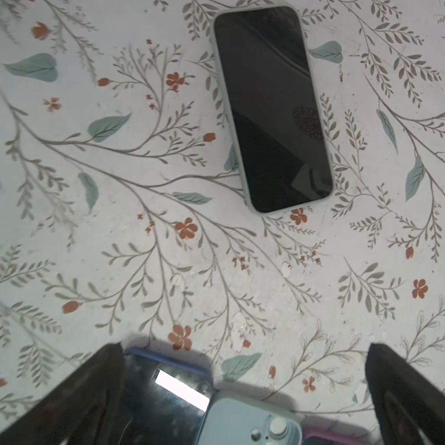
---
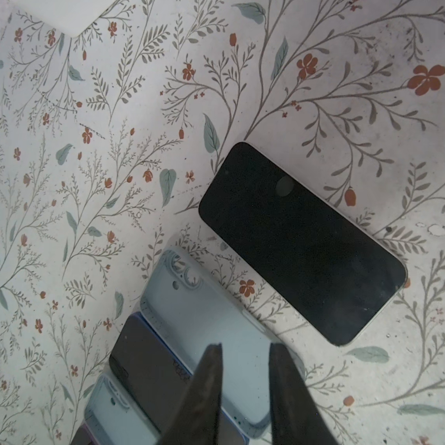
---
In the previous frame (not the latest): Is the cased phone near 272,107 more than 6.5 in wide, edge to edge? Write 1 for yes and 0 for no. 0
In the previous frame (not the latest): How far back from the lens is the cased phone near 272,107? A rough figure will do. About 8 in.
